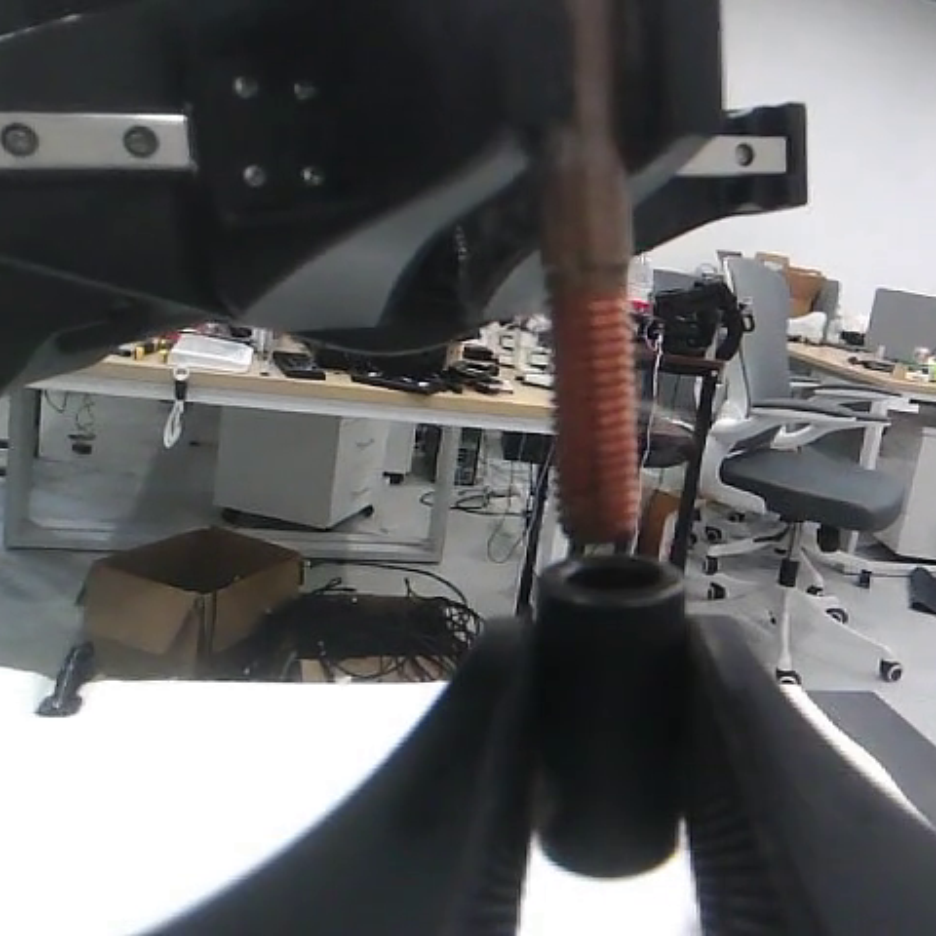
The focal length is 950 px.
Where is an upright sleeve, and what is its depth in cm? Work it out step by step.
Pixel: (611, 712)
Edge pixels: (612, 556), (612, 876)
Span in pixels = 876 - 556 = 320 px
Physical span: about 3.5 cm
Distance from the camera = focal length * physical span / span in pixels = 950 * 3.5 / 320 = 10.4 cm
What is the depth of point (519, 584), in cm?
261.8
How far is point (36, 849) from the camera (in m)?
0.455
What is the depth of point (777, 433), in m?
2.831
